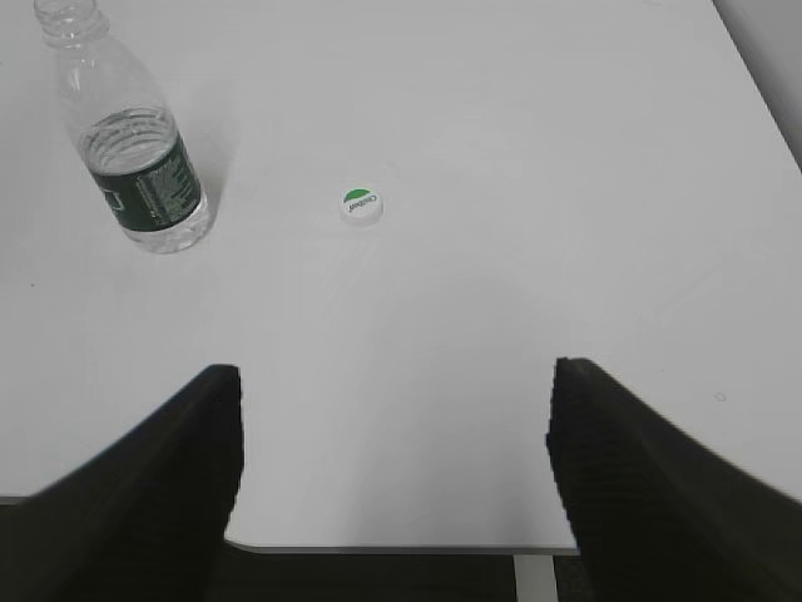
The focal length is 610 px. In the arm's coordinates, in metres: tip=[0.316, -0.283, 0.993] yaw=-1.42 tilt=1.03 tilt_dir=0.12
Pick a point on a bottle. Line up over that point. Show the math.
Bottle: at (118, 118)
Going straight down, the gripper lands at: (371, 587)
Gap right in the image: about -0.140 m
Gap up in the image: about 0.217 m
Image right, in the arm's axes = (cos(yaw), sin(yaw)) = (cos(-1.42), sin(-1.42)) = (0.150, -0.989)
Image up, in the arm's axes = (-sin(yaw), cos(yaw)) = (0.989, 0.150)
Move = gap right * image right + gap up * image up = -0.140 * (0.150, -0.989) + 0.217 * (0.989, 0.150) = (0.194, 0.171) m
Target = tip + move = (0.316, -0.283) + (0.194, 0.171) = (0.510, -0.112) m
Length of the move = sqrt(0.194^2 + 0.171^2) = 0.259 m
Already lined up (within 0.02 m)? 0.259 >= 0.02, so no
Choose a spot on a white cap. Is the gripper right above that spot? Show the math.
White cap: at (360, 207)
Going straight down, the gripper lands at: (371, 587)
Gap right in the image: about -0.010 m
Gap up in the image: about 0.239 m
Image right, in the arm's axes = (cos(yaw), sin(yaw)) = (cos(-1.42), sin(-1.42)) = (0.150, -0.989)
Image up, in the arm's axes = (-sin(yaw), cos(yaw)) = (0.989, 0.150)
Move = gap right * image right + gap up * image up = -0.010 * (0.150, -0.989) + 0.239 * (0.989, 0.150) = (0.235, 0.046) m
Target = tip + move = (0.316, -0.283) + (0.235, 0.046) = (0.551, -0.237) m
Length of the move = sqrt(0.235^2 + 0.046^2) = 0.239 m
Lined up (within 0.02 m)? 0.239 >= 0.02, so no
